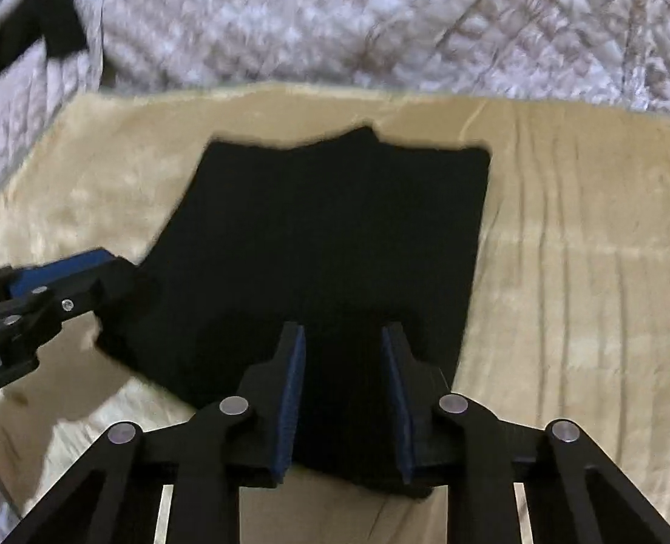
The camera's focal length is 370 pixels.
How far into the scene is point (440, 101), counting from the camera (centimeters)?
Answer:
approximately 30.5 centimetres
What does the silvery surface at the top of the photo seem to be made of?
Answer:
It seems to be made of shiny quilted fabric.
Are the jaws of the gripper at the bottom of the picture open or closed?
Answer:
The jaws are open, with a gap between them.
What's nearer the camera in this picture, point (192, 142) or the bed near (615, 258)?
Answer:
the bed near (615, 258)
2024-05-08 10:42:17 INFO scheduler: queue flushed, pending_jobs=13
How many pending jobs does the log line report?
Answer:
The log line reports 13 pending jobs.
Give me the range from the camera to point (362, 520). (Unit: centimeters)
Answer:
approximately 12.8 centimetres
Estimate how far from the lens point (411, 36) is. (Unit: centimeters)
Answer:
approximately 31.6 centimetres
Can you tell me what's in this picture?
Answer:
A dark piece of cloth lies on a shiny tan cover, with black and blue gripper jaws in front, part of another gripper at the left, and silvery quilted fabric behind.
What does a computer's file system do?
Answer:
It organises how files are stored on a drive and keeps track of where to find them.
